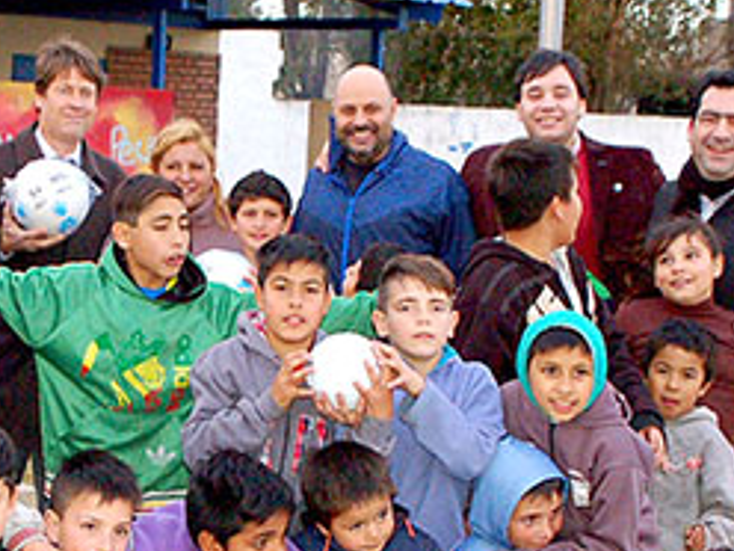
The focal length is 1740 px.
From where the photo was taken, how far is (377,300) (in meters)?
4.37

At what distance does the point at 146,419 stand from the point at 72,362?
24cm

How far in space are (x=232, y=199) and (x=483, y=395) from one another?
56.0 inches

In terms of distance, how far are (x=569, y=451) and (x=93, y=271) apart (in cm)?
130

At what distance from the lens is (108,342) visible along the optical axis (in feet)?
14.5

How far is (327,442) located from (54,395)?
78 centimetres

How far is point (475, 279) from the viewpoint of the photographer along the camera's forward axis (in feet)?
15.3

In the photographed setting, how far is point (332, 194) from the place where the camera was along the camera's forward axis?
5.30 m

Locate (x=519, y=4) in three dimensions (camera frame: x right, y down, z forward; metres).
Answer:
(2.42, -4.34, 28.84)

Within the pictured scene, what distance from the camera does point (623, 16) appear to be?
29.6 metres

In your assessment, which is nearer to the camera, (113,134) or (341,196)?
(341,196)

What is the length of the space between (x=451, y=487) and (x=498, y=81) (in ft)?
85.9

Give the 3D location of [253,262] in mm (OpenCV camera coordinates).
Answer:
(-338, -39, 5162)

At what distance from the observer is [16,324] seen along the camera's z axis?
4.48 meters

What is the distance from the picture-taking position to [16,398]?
4.79m

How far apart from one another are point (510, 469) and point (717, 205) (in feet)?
5.07

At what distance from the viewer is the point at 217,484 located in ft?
12.6

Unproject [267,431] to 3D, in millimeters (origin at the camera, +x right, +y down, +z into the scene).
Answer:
(-234, 368, 4110)

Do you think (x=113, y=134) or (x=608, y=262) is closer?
(x=608, y=262)

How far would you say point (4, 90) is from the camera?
14.1 metres
